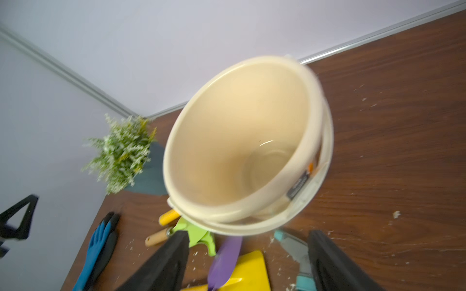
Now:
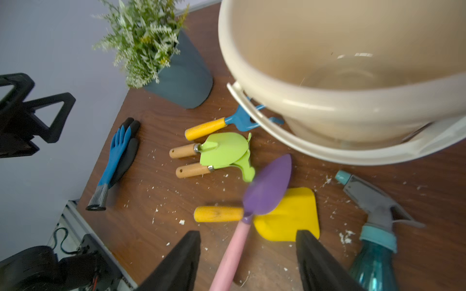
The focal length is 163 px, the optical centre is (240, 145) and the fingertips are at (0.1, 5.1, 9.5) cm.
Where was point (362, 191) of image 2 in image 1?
[292, 245]
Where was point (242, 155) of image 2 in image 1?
[206, 231]
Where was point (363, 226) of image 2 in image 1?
[297, 277]
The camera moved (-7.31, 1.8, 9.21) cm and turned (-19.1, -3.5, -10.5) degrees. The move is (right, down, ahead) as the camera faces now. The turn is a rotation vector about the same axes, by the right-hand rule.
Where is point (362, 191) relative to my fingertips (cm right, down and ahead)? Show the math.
Match in image 1: (292, 245)
Lens distortion: small
Corrected for the turn = (292, 245) rotated by (19.1, 3.5, 10.5) degrees = (283, 189)
Disparity in x = 283 - 362 = -79 px
Pixels from centre = 283 - 240 = 43 px
Depth = (focal length * move right - pixels from centre * move ahead) / disparity = (163 * (-7.31) - 43 * 9.21) / (-79) = (-1191.53 - 396.03) / (-79) = -1587.56 / (-79) = 20.1 cm
Right of the camera ≈ 15.0 cm
Down from the camera ≈ 5.3 cm
Offset = (right, down, depth) - fingertips = (15.0, 5.3, 20.1) - (0.1, 5.1, 9.5) = (14.9, 0.2, 10.6) cm
Would the fingertips close on that exact spot? no
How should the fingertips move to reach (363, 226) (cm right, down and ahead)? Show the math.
Match in image 1: (297, 277)
Lens distortion: small
Corrected for the turn = (297, 277) rotated by (19.1, 3.5, 10.5) degrees = (280, 213)
Disparity in x = 280 - 363 = -83 px
Pixels from centre = 280 - 240 = 40 px
Depth = (focal length * move right - pixels from centre * move ahead) / disparity = (163 * (-7.31) - 40 * 9.21) / (-83) = (-1191.53 - 368.4) / (-83) = -1559.93 / (-83) = 18.8 cm
Right of the camera ≈ 14.2 cm
Down from the camera ≈ 8.7 cm
Offset = (right, down, depth) - fingertips = (14.2, 8.7, 18.8) - (0.1, 5.1, 9.5) = (14.1, 3.6, 9.3) cm
Would the fingertips close on that exact spot? no
